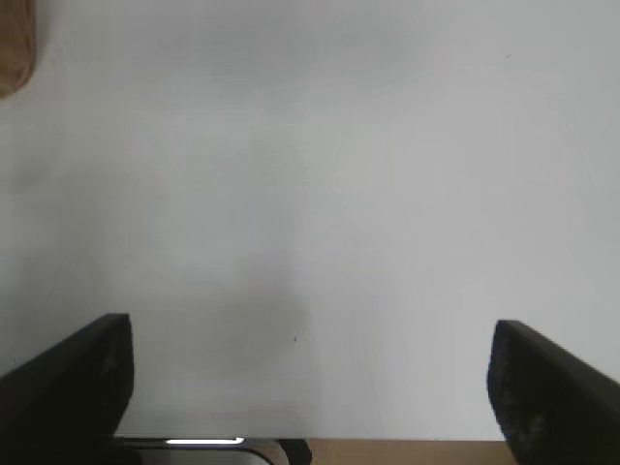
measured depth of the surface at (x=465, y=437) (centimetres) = 28
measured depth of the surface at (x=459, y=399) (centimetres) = 28
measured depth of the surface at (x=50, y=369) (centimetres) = 9
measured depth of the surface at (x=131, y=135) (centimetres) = 31
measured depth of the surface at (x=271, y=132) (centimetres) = 31
